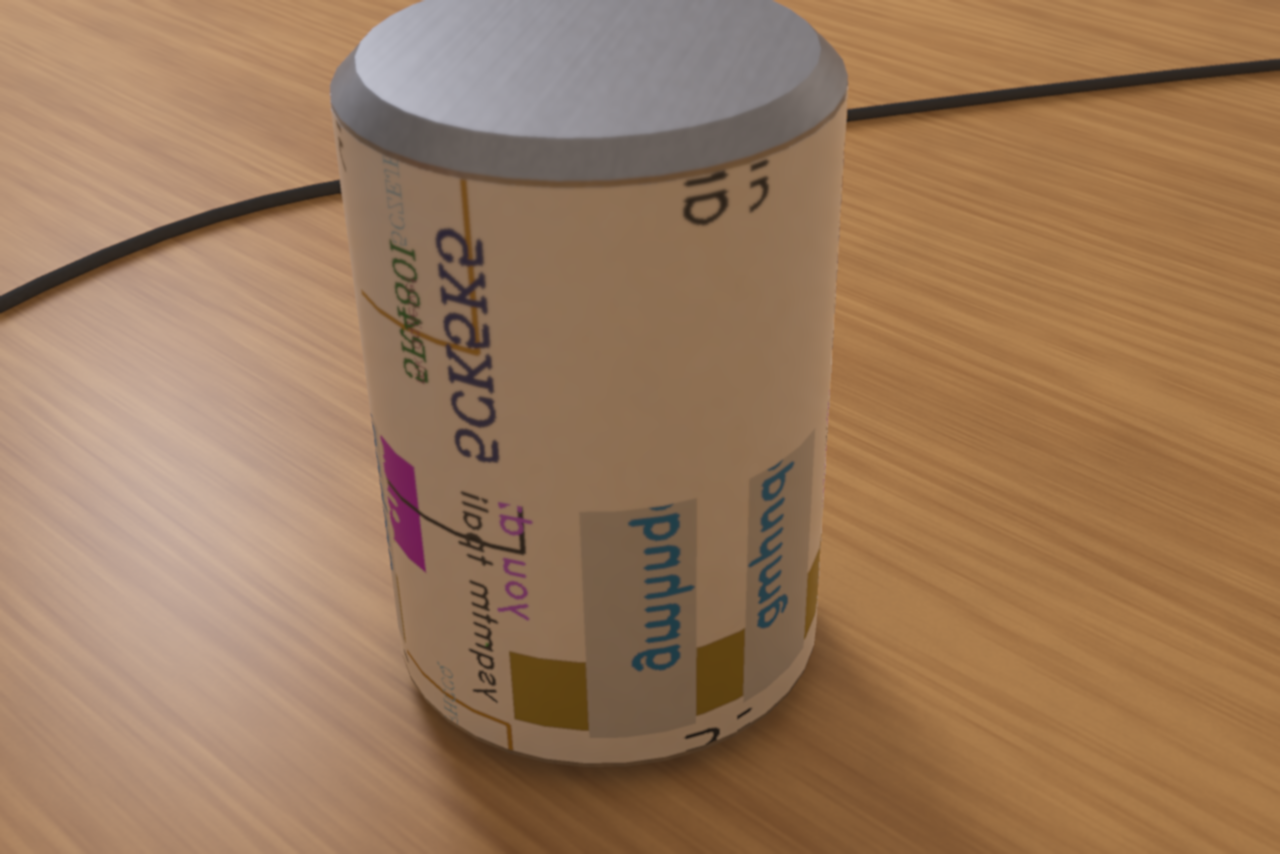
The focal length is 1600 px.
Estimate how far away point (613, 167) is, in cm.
20.0
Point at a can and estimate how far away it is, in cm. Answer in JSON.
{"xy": [597, 357], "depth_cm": 21.3}
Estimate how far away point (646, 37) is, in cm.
23.0
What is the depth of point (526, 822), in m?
0.251
